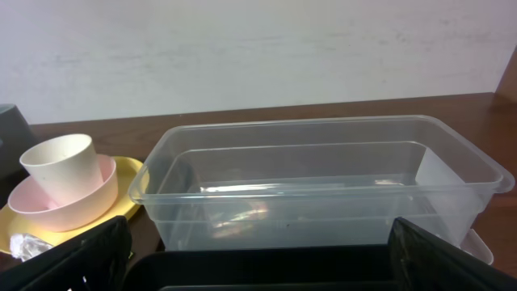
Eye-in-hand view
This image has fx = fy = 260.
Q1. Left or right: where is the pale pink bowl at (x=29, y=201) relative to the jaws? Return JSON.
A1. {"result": "left"}

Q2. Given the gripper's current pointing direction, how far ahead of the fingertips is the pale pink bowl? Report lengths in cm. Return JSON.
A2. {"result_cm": 18}

